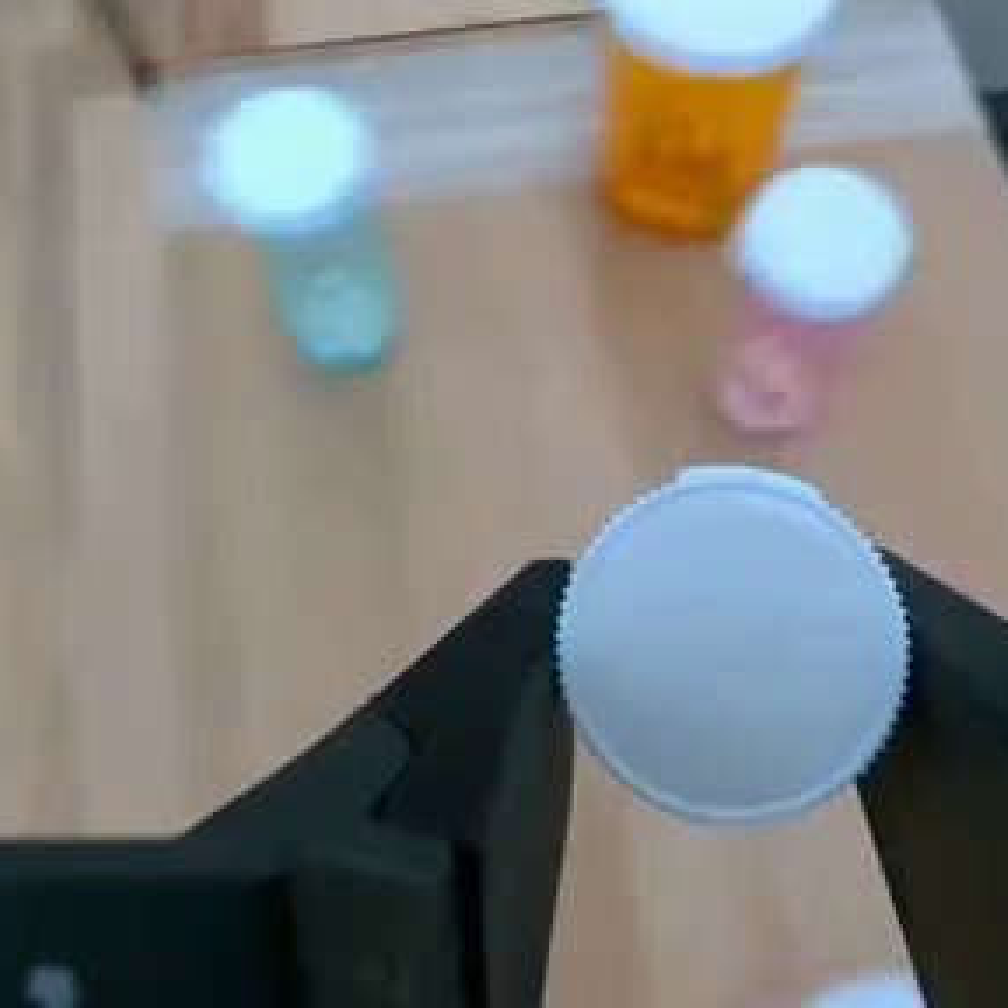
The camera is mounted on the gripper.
Pulling the white cap at (729,635) toward the side edge of the photo it's closest to: right or left?
Answer:
right
Would it be accurate to say the small pink bottle at (824,243) is farther from the camera than the white cap at (729,635)?
Answer:
yes
Starting at the camera, which would the arm touch after the shorter straight move, the white cap at (729,635) or the small pink bottle at (824,243)?
Answer:
the white cap
Going from the bottom of the image toward the top, which do you get to later: the white cap at (729,635) or the small pink bottle at (824,243)?
Answer:
the small pink bottle
